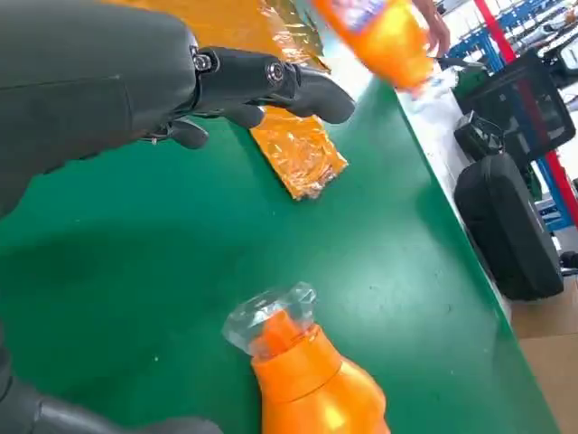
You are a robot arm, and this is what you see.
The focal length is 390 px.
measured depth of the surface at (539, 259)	74 cm
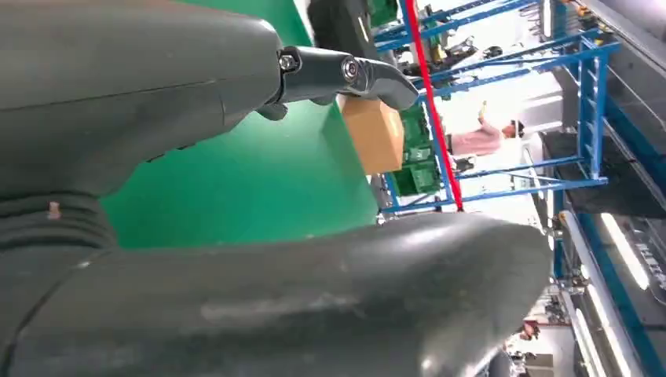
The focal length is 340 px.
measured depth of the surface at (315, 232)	68 cm
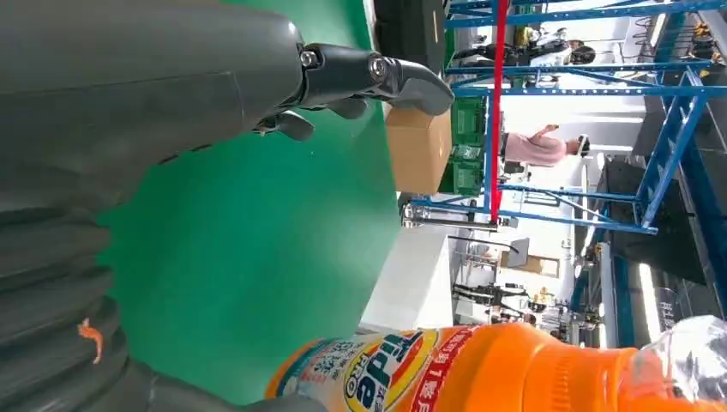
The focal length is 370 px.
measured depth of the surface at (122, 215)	32 cm
